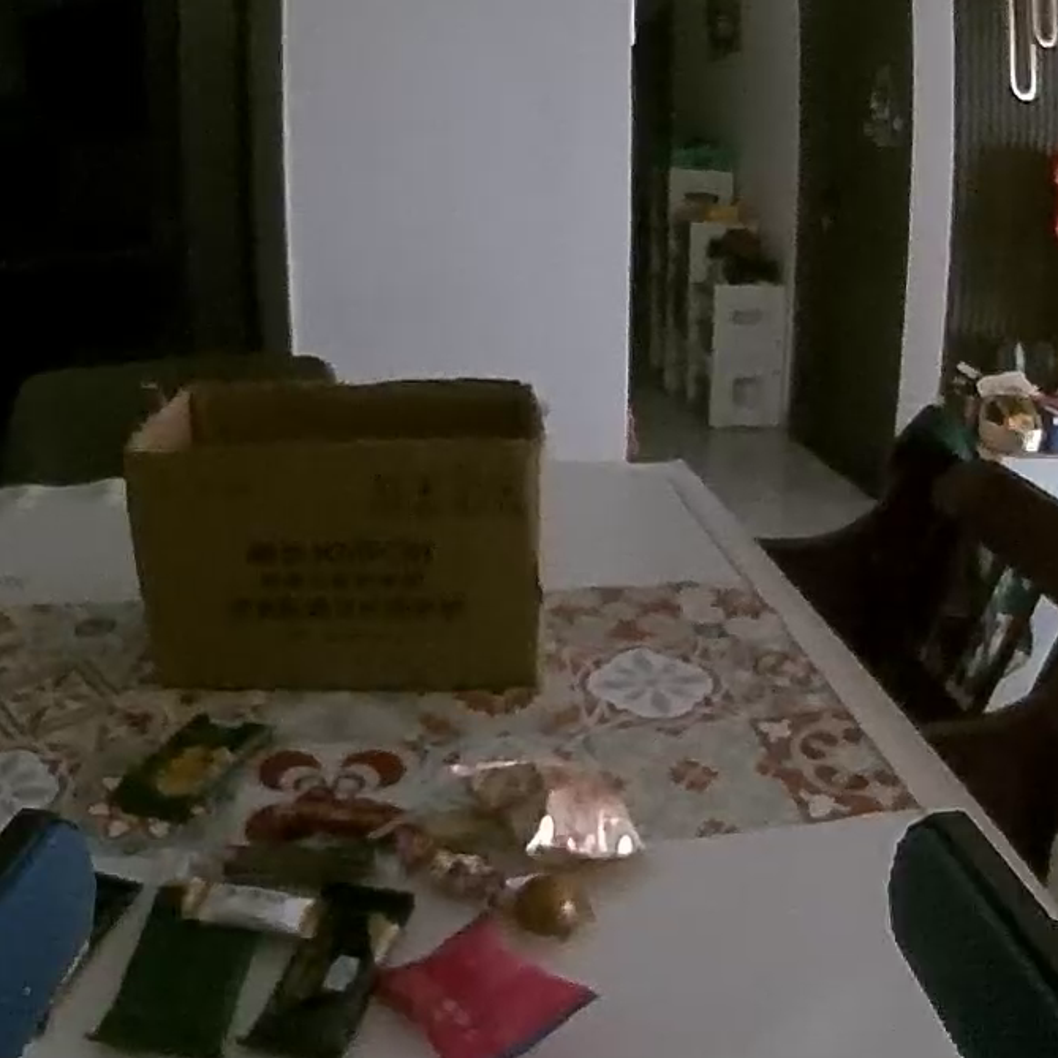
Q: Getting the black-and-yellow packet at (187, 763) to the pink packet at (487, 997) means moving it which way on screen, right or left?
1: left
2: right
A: 2
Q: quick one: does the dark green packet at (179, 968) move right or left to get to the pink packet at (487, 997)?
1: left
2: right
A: 2
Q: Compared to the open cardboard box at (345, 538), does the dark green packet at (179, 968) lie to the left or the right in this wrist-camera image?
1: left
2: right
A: 1
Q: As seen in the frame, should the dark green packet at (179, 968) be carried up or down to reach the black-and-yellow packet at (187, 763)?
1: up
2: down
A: 1
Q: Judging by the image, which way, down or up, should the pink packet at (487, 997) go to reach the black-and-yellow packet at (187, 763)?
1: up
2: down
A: 1
